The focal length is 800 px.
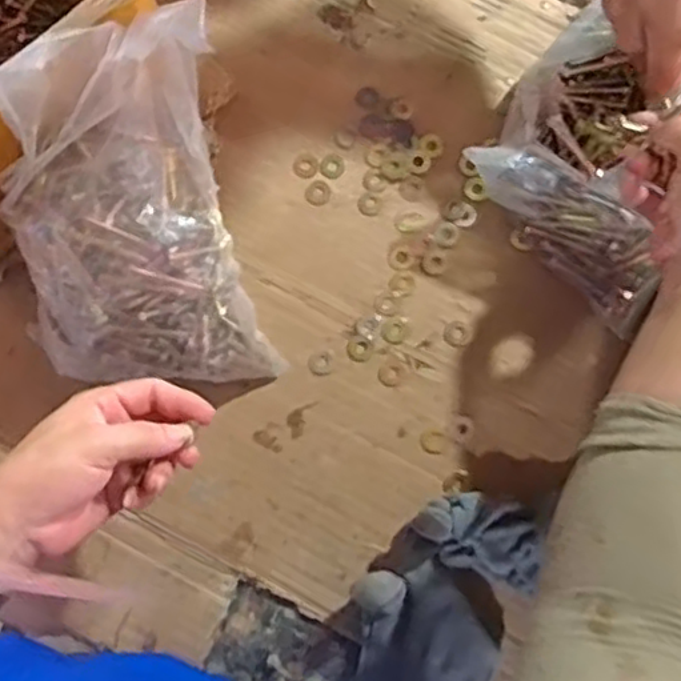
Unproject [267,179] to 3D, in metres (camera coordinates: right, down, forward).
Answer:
(-0.057, -0.125, 0.608)

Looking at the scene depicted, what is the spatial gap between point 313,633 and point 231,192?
12.67 inches

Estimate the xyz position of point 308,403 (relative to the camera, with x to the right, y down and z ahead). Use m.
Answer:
(-0.024, 0.045, 0.589)

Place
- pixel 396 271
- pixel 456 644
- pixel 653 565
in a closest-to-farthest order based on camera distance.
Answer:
pixel 653 565
pixel 456 644
pixel 396 271

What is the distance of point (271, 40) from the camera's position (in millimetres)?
623

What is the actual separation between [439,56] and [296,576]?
1.356 feet

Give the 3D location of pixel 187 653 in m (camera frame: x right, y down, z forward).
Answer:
(-0.105, 0.212, 0.562)

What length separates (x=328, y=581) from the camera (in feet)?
1.87

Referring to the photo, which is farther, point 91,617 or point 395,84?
point 395,84

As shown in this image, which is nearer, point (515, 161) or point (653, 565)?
point (653, 565)

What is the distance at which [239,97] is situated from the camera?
0.61 m

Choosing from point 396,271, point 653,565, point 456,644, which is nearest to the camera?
point 653,565

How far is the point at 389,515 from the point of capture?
0.58 metres

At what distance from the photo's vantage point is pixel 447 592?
1.790 feet

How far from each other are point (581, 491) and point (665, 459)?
4.3 cm

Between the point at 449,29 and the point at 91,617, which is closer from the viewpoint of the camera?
the point at 91,617

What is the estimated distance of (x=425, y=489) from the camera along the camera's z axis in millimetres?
583

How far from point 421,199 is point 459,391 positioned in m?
0.15

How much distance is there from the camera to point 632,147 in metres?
0.53

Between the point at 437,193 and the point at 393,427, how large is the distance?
0.18m

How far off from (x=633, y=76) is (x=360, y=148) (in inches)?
8.44

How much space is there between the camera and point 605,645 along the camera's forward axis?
0.35 m

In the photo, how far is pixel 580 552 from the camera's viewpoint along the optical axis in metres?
0.39
